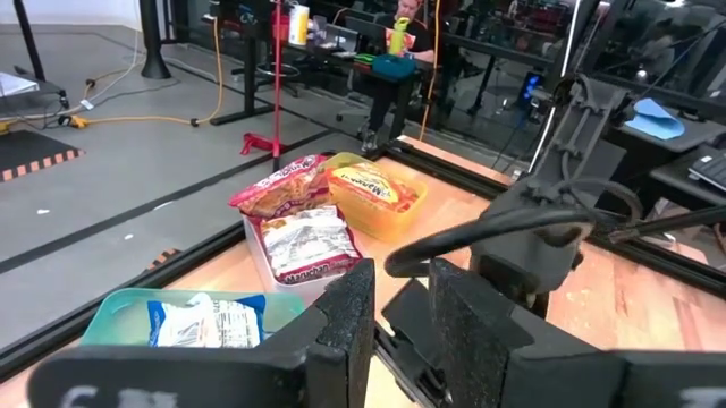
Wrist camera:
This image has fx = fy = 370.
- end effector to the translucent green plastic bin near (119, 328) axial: 21 cm.
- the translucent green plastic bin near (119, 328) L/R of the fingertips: Left.
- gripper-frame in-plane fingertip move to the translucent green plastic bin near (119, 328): Left by 26 cm and down by 19 cm.
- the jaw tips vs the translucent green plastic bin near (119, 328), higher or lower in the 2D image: Higher.
